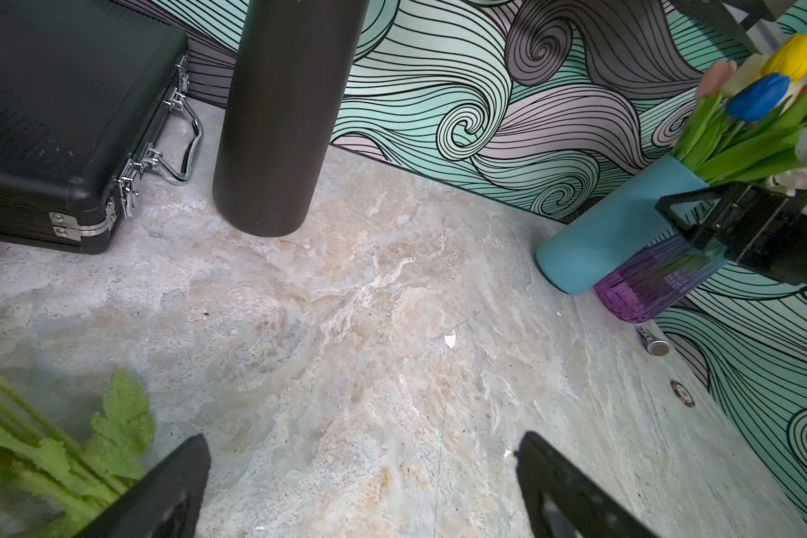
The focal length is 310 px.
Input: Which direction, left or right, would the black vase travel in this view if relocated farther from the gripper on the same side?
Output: left
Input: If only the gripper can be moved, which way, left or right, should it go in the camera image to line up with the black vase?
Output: left
